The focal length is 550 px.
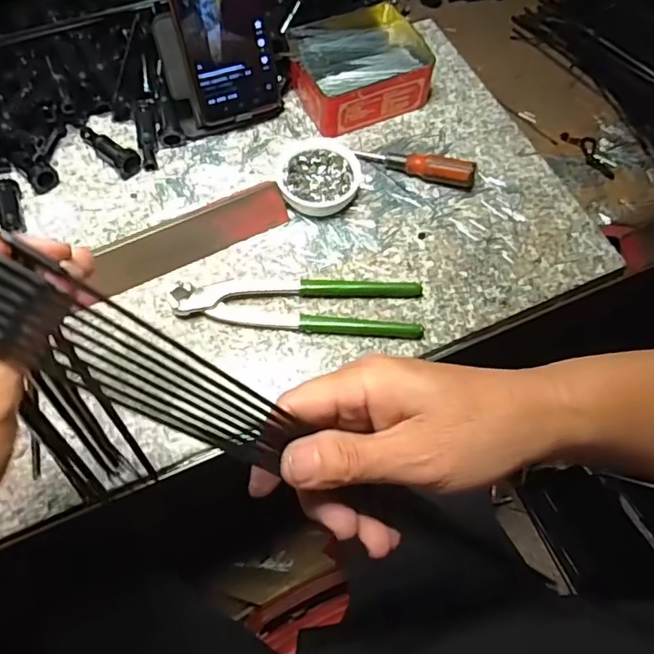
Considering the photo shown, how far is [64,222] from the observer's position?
484 mm

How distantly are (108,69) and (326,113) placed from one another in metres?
0.203

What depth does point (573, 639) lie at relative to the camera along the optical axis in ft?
0.849

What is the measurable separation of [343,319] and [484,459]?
0.239 meters

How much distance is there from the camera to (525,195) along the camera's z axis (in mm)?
511

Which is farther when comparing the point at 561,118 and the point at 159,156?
the point at 561,118

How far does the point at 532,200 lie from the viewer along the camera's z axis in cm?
50.8

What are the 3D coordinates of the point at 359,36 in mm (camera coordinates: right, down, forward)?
(33, -292, 550)

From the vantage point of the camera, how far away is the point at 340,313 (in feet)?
1.472

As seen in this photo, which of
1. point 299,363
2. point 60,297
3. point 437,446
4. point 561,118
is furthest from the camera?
point 561,118

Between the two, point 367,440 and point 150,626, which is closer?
point 367,440

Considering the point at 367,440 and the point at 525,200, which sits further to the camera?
the point at 525,200

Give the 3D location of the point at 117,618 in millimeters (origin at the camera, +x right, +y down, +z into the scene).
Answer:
(-161, 224, 421)

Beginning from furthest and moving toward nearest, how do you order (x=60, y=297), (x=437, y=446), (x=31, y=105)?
(x=31, y=105)
(x=437, y=446)
(x=60, y=297)

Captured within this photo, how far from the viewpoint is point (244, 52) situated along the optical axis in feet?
1.591

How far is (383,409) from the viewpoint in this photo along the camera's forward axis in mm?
225

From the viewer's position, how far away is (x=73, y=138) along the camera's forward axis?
1.722ft

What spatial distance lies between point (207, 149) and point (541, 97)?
14.46 inches

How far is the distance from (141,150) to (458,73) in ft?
1.106

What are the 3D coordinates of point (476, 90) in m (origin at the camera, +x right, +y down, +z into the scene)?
(0.156, -0.248, 0.572)

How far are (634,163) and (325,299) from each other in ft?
1.205

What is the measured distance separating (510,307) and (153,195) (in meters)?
0.330

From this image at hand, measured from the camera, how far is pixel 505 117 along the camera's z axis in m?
0.550
